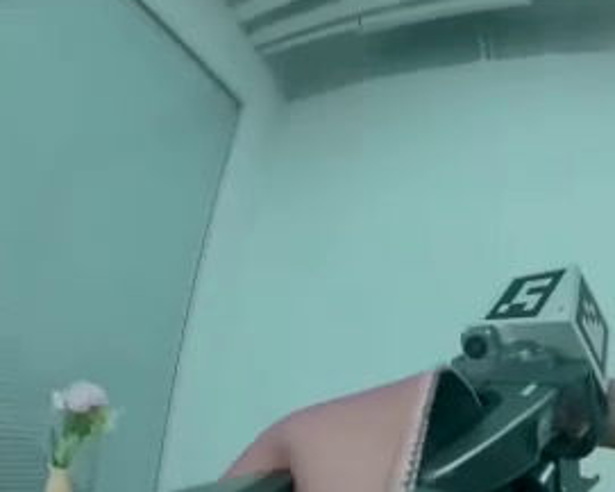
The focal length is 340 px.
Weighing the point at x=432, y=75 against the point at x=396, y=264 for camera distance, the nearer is the point at x=396, y=264.
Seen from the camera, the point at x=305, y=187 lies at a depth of 1.56 m.
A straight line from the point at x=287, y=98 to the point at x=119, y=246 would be 1.31 m long.
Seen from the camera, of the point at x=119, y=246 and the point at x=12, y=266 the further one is the point at x=119, y=246.
